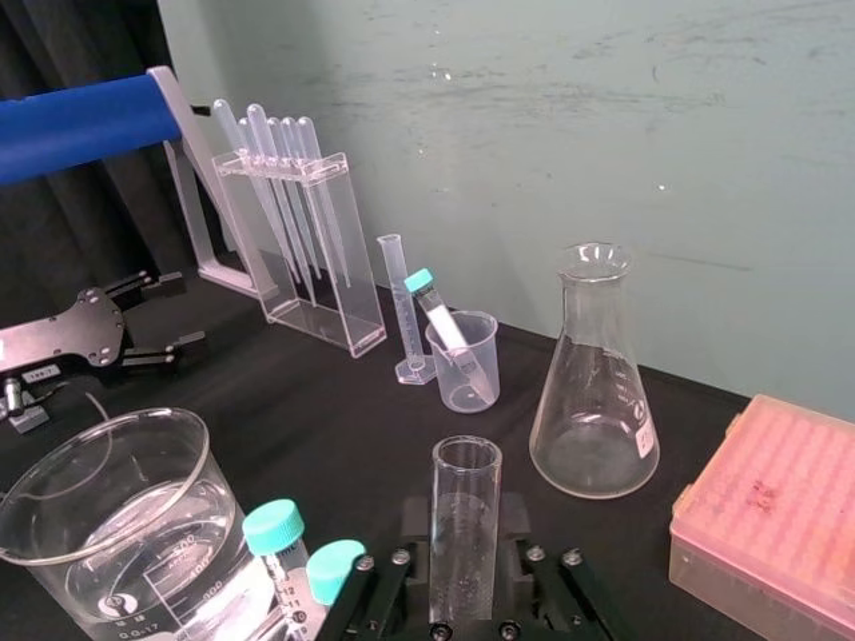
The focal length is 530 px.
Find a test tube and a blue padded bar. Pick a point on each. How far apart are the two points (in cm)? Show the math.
Test tube: pixel (420, 283), depth ~ 41.1 cm
Blue padded bar: pixel (67, 127), depth ~ 52.6 cm
Difference across the image ~ 39.6 cm
Depth difference = 52.6 - 41.1 = 11.5 cm
Total distance = sqrt(difference across the image**2 + depth difference**2) = sqrt(39.6**2 + 11.5**2) = 41.2 cm
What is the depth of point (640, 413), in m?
0.323
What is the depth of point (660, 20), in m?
0.550
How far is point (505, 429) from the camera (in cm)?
41.1
